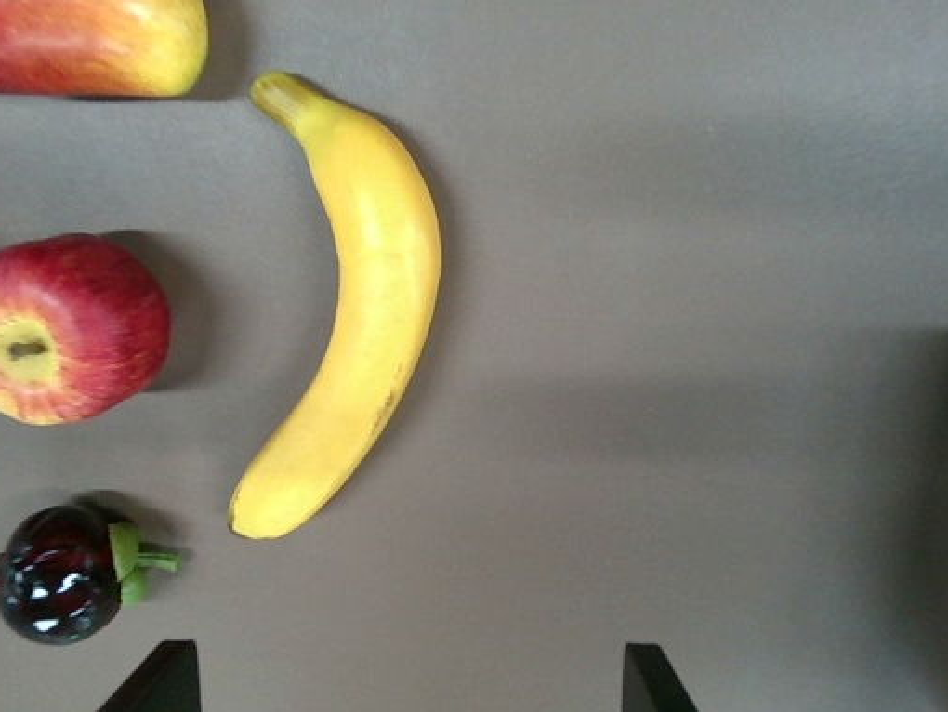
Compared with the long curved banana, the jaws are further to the right in the image.
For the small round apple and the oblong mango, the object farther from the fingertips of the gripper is the oblong mango.
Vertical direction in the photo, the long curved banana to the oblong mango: up.
